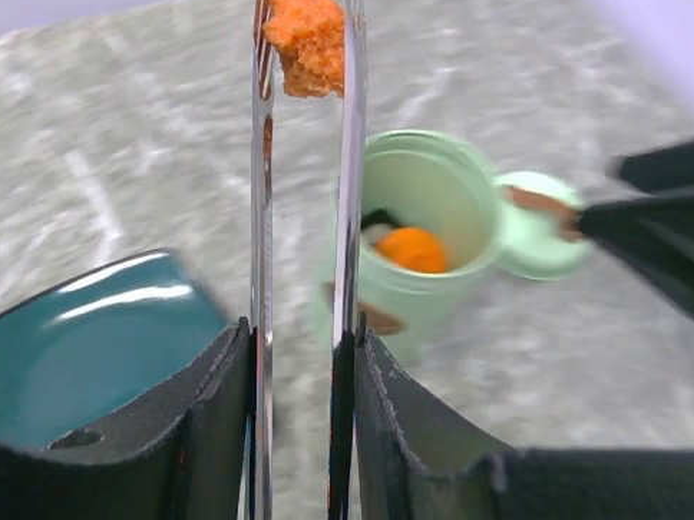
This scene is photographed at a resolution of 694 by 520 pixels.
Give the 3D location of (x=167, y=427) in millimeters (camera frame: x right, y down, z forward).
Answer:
(-25, 23, 77)

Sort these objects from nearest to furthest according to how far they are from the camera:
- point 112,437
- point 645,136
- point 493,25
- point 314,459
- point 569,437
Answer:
1. point 112,437
2. point 314,459
3. point 569,437
4. point 645,136
5. point 493,25

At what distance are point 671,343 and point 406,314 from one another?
295 mm

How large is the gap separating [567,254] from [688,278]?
23.0 cm

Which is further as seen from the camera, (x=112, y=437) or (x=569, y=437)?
(x=569, y=437)

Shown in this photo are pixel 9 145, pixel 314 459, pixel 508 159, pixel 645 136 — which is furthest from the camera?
pixel 645 136

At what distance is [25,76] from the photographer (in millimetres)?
521

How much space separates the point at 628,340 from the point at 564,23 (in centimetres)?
41.9

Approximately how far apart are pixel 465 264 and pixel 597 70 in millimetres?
421

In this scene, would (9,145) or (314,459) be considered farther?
(9,145)

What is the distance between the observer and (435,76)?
2.018 feet

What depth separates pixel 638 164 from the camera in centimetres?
35.0

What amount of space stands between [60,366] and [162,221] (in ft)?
0.479

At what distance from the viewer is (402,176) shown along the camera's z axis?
39.4 cm

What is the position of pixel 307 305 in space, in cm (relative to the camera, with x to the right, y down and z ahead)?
(-3.2, 3.7, 45.3)

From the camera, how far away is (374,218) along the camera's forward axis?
421mm

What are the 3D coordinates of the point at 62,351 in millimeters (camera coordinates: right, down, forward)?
(-201, 65, 386)

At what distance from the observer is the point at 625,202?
27.8cm

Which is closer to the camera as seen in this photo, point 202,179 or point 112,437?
point 112,437

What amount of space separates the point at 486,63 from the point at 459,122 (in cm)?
10.4

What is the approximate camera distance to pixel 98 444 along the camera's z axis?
0.229 ft

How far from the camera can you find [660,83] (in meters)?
0.678

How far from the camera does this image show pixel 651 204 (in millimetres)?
269
